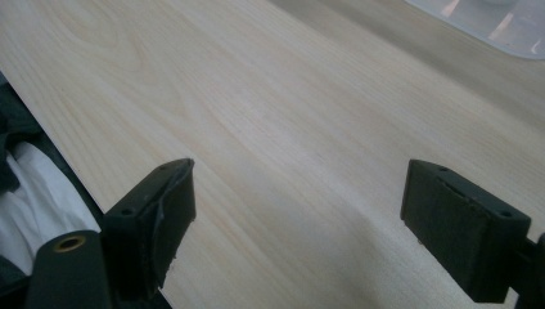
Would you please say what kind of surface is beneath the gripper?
A tabletop or similar flat surface

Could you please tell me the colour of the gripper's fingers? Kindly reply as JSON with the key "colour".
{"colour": "black"}

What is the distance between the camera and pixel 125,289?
6.6 cm

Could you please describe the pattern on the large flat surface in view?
Fine, streaky wood grain

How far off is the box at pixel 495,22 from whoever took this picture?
17.0 cm

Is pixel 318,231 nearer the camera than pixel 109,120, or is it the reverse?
pixel 318,231

